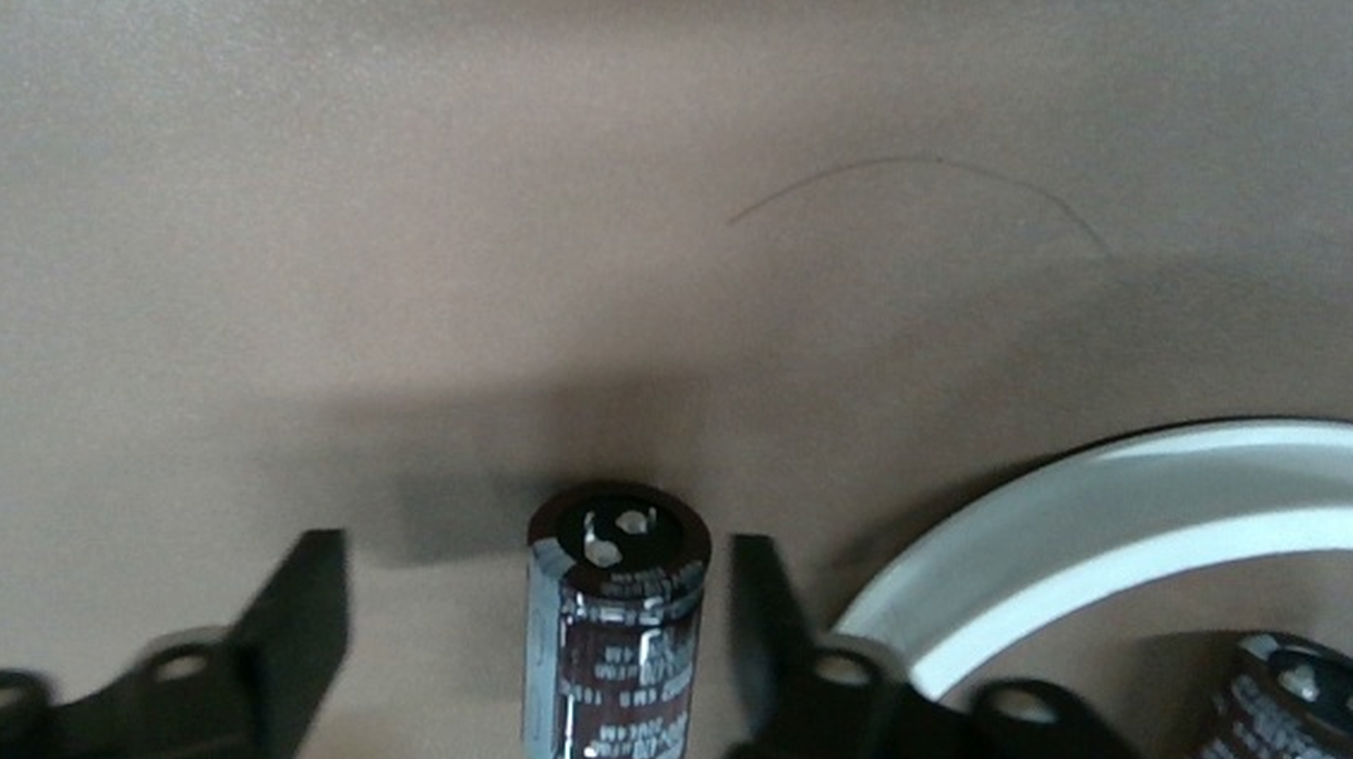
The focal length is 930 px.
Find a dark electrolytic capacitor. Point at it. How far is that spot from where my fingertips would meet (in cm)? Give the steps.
Where the fingertips would meet: pixel (536, 605), depth ≈ 16.4 cm
Dark electrolytic capacitor: pixel (616, 671), depth ≈ 14.5 cm
Forward = object depth − fingertip depth = 14.5 − 16.4 = -1.9 cm
Right of the fingertips ≈ 1.4 cm
Down from the fingertips ≈ 0.3 cm
Total distance = √(forward² + right² + down²) = √((-1.9)² + 1.4² + 0.3²) = 2.4 cm
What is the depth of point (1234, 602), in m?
0.17
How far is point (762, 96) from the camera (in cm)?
14.3
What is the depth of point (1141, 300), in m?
0.15
